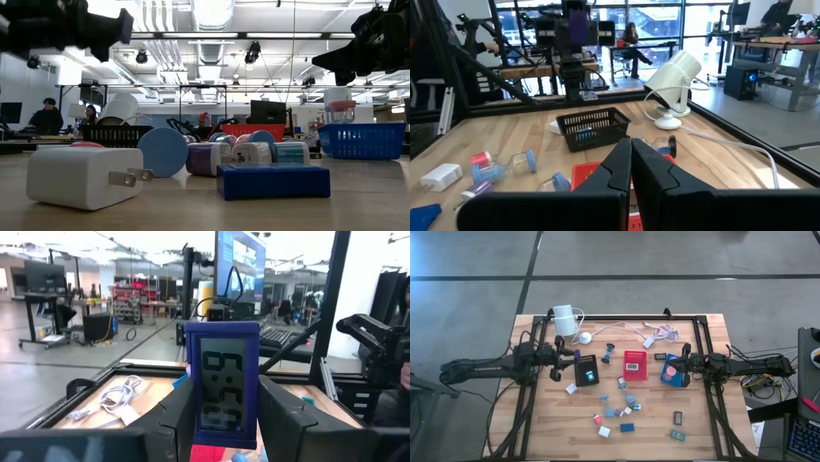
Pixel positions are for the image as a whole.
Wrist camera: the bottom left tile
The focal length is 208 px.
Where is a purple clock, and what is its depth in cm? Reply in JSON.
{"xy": [221, 382], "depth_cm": 9.4}
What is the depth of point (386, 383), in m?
0.74
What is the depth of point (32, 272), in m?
3.32
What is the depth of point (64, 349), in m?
3.79
